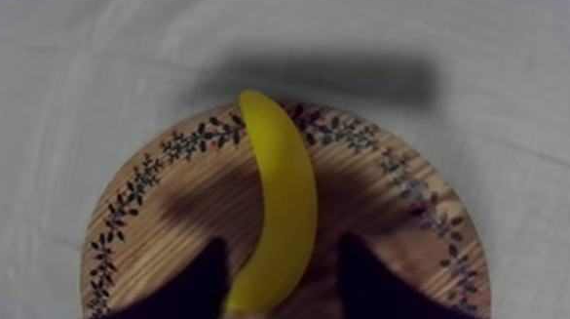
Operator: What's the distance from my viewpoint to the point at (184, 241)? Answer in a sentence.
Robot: That's 25.5 centimetres.
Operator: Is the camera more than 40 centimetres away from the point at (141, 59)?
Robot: nope
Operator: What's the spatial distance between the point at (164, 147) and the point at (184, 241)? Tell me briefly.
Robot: Somewhere around 6.7 centimetres.
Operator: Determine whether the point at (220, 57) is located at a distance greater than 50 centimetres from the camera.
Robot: nope
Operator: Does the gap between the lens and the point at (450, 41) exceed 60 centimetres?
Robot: nope
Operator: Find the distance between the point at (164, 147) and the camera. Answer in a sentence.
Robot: It's 25.4 centimetres away.
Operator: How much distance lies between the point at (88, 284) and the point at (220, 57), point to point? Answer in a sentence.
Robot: They're about 20.4 centimetres apart.
